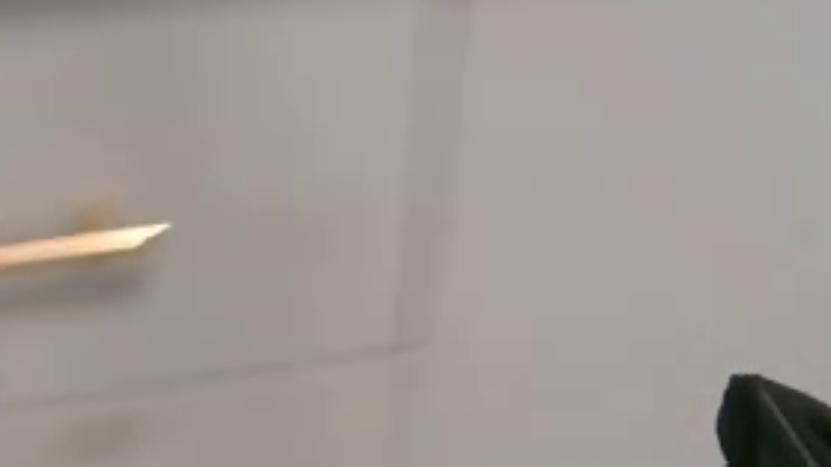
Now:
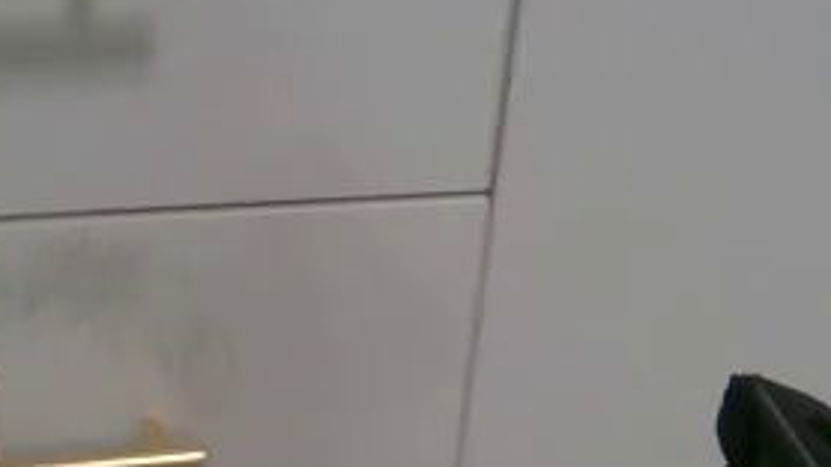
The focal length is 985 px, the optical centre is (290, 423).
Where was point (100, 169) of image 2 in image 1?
[103, 371]
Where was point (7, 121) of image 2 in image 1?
[32, 350]
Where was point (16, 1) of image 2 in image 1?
[40, 275]
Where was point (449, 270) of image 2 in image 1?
[371, 399]
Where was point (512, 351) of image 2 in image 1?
[422, 443]
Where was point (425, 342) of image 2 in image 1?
[356, 447]
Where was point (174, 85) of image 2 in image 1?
[160, 312]
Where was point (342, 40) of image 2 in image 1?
[284, 269]
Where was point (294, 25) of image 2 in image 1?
[249, 264]
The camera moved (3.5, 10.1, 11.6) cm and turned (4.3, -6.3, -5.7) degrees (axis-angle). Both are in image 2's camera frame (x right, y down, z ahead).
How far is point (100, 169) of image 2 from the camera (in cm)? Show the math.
Match in image 1: (103, 371)
Lens distortion: small
Without the rotation = (103, 371) rotated by (-4.3, 6.3, 5.7) degrees = (216, 432)
Shift in y = 432 - 169 = 263 px
Pixels from centre = 432 - 423 = 9 px
Depth = (focal length * move down - pixels from centre * move ahead) / shift = (985 * 10.1 - 9 * 11.6) / 263 = (9948.5 - 104.4) / 263 = 9844.1 / 263 = 37.4 cm
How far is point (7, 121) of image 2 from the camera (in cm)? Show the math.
Match in image 1: (32, 350)
Lens distortion: small
Without the rotation = (32, 350) rotated by (-4.3, 6.3, 5.7) degrees = (150, 405)
Shift in y = 405 - 121 = 284 px
Pixels from centre = 405 - 423 = -18 px
Depth = (focal length * move down - pixels from centre * move ahead) / shift = (985 * 10.1 - (-18) * 11.6) / 284 = (9948.5 - (-208.8)) / 284 = 10157.3 / 284 = 35.8 cm
